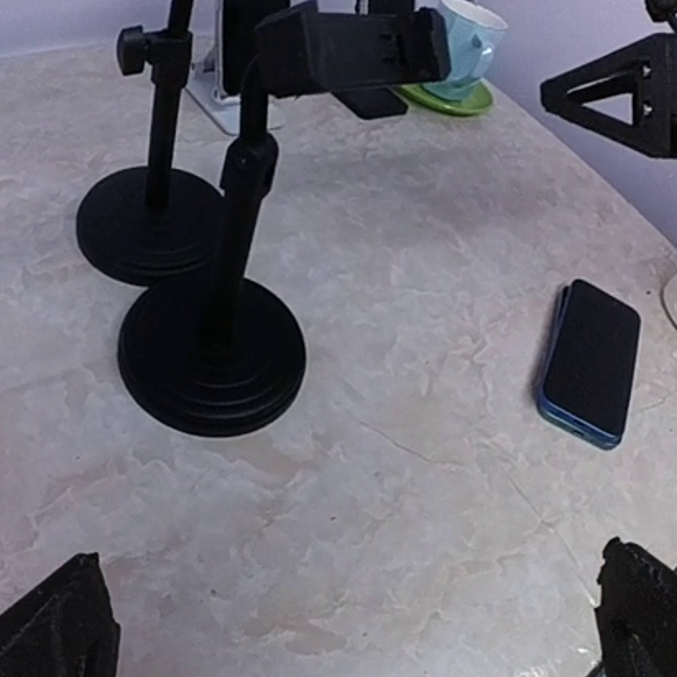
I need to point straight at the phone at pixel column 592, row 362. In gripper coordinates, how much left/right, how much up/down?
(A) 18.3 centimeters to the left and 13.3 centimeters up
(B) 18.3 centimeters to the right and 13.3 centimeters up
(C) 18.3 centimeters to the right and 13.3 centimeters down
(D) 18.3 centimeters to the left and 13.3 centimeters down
C
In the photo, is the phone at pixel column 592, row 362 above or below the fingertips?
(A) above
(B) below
A
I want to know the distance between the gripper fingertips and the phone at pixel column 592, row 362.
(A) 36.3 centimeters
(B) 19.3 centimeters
A
